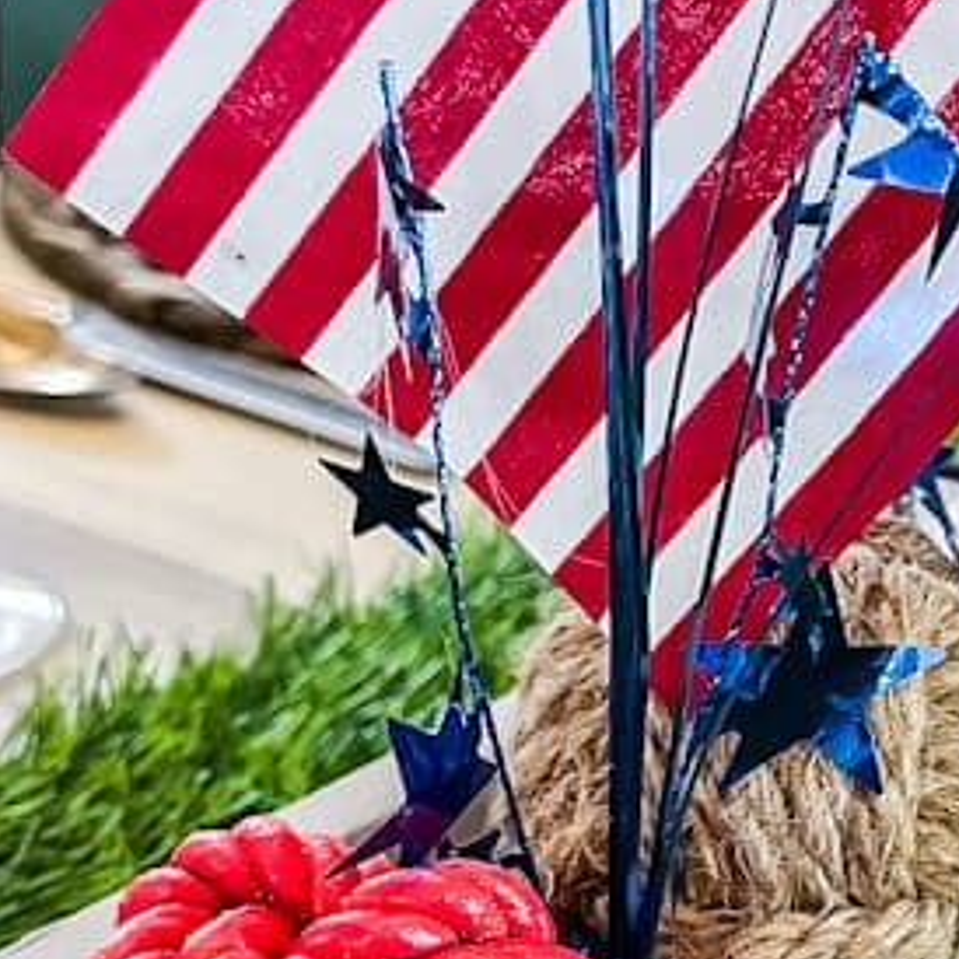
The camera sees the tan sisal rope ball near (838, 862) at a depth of 0.549 m.
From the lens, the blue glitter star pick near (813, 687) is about 0.508 m away.
